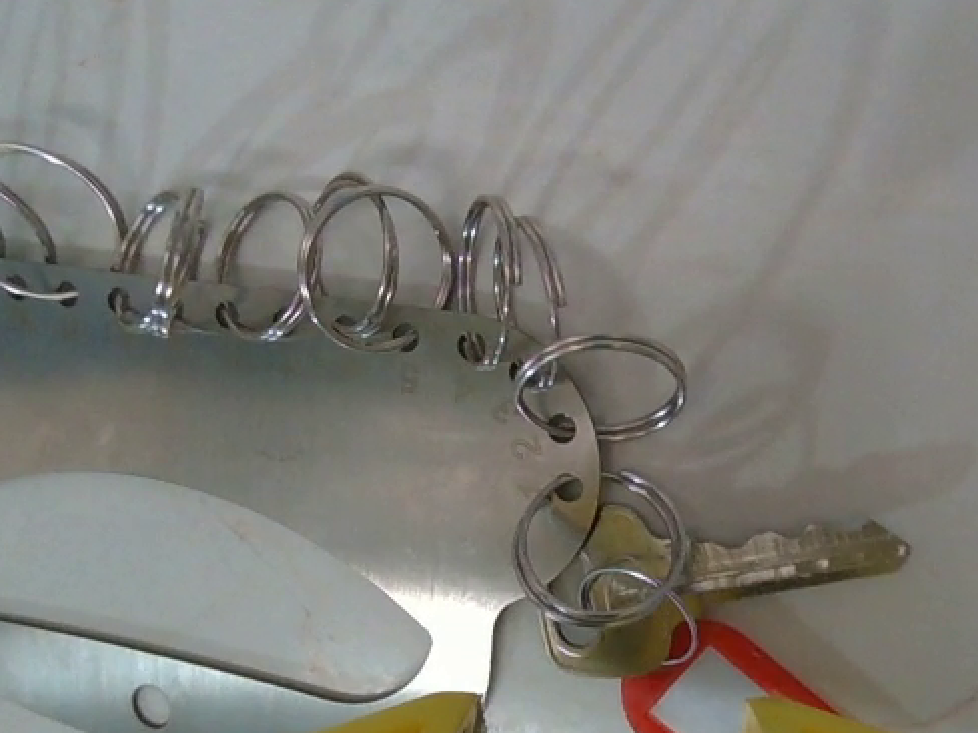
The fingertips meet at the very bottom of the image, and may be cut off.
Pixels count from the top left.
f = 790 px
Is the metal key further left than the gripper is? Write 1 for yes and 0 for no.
0

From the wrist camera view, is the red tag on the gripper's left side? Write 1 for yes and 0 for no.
0

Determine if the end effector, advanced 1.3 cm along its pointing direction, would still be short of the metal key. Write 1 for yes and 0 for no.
1

